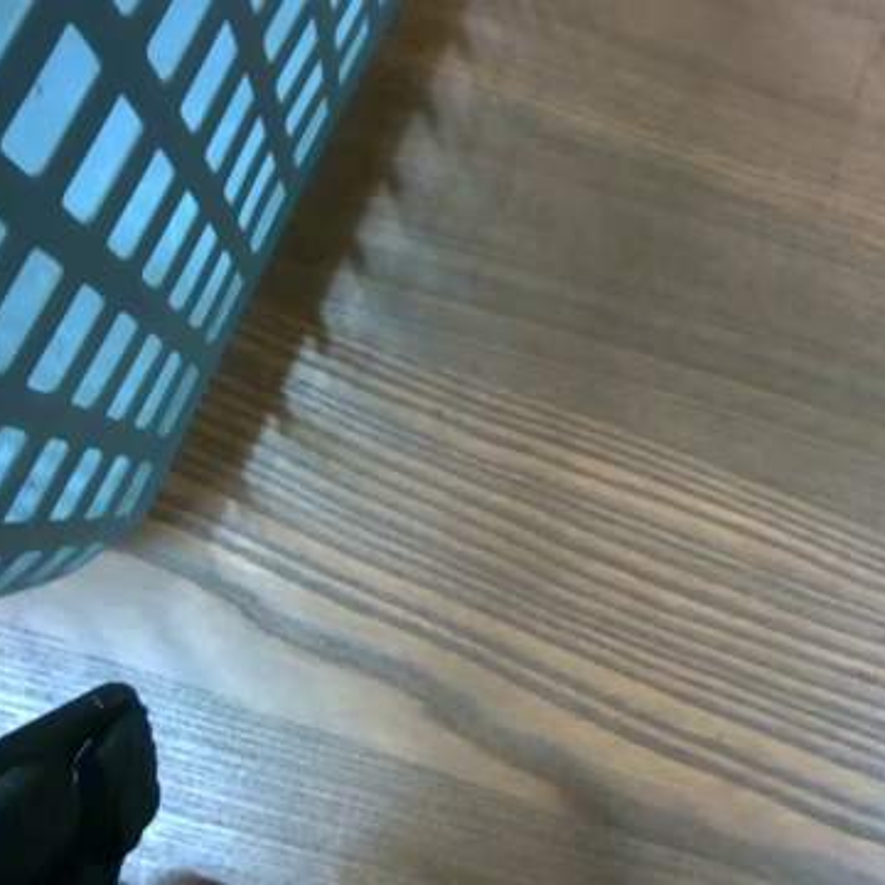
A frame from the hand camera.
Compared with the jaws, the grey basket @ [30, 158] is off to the left.
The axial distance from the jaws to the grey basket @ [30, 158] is 0.086 m.
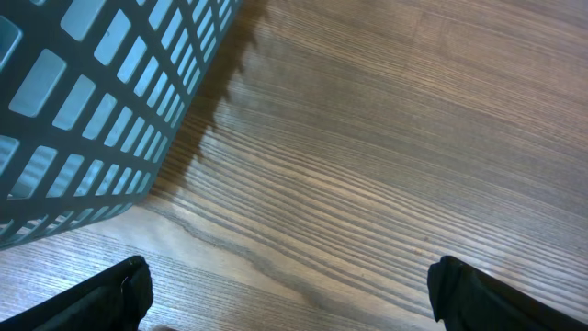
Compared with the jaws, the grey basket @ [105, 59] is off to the left.
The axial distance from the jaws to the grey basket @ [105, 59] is 0.086 m.
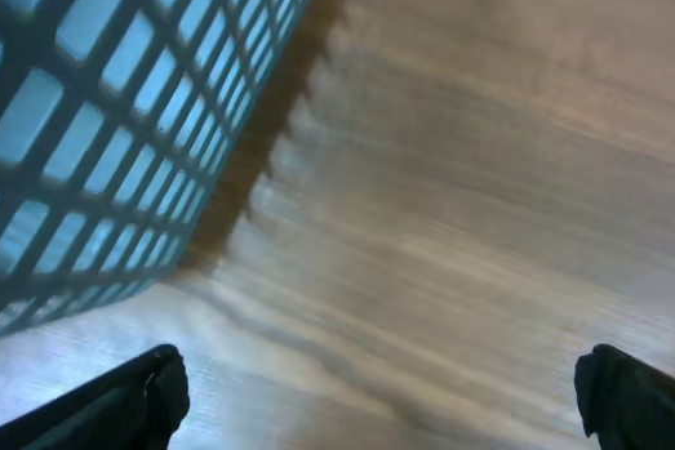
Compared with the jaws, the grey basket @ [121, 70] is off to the left.
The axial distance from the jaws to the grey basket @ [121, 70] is 0.088 m.
